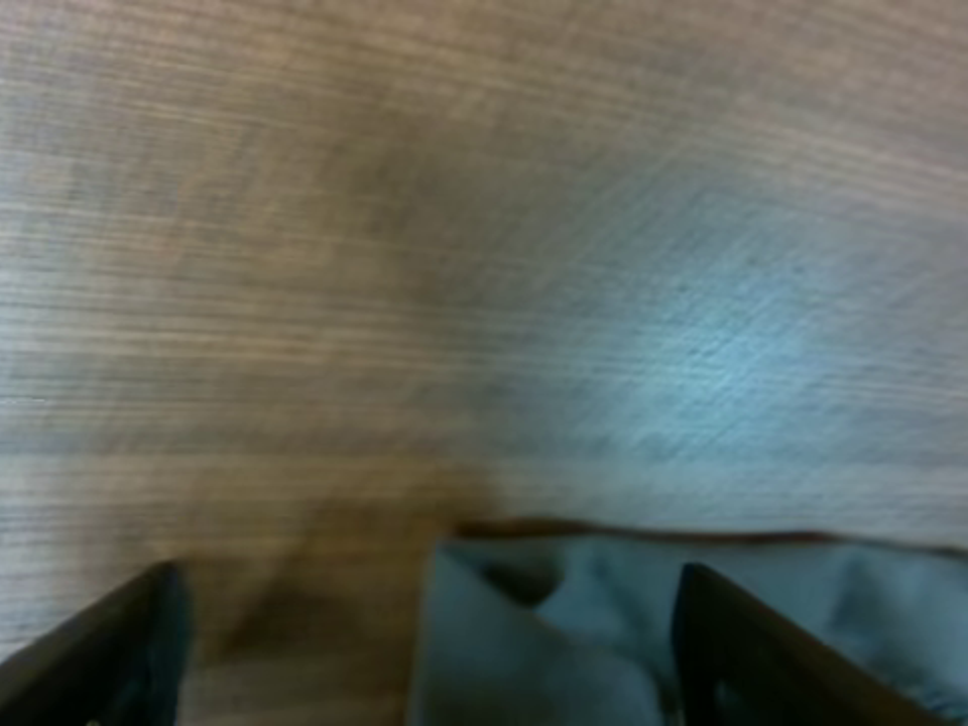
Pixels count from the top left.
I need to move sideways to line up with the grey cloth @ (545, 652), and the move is 20 millimetres right.
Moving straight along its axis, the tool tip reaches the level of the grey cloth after 11 millimetres.
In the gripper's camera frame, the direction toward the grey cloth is down.
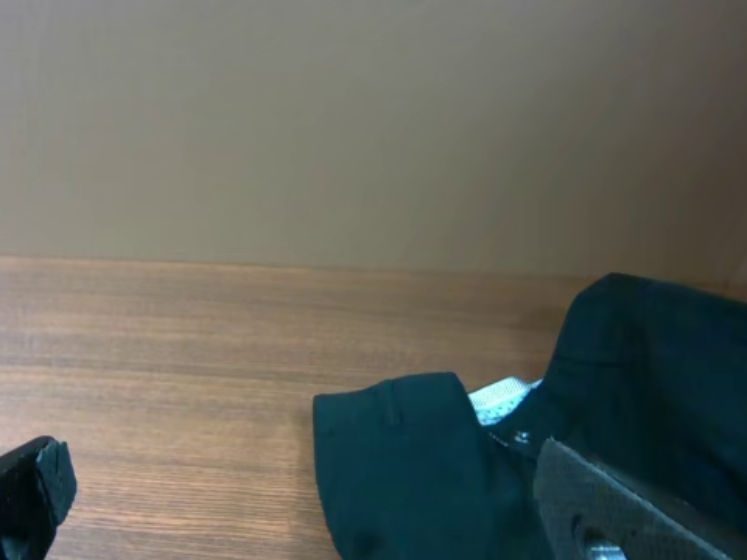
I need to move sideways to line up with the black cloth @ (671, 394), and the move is 241 millimetres right.
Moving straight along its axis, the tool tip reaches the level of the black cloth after 199 millimetres.
